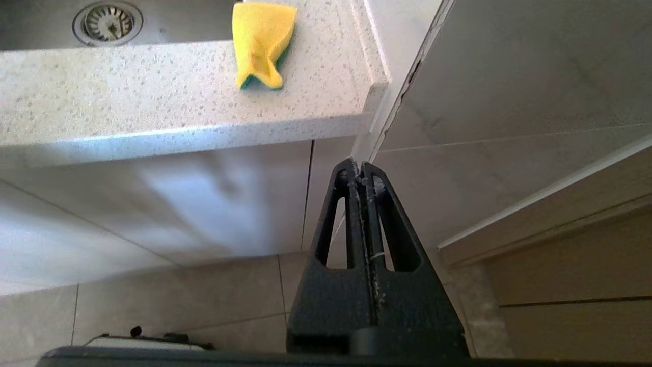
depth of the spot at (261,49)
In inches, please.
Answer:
12.2
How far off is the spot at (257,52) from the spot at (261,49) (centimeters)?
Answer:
0.6
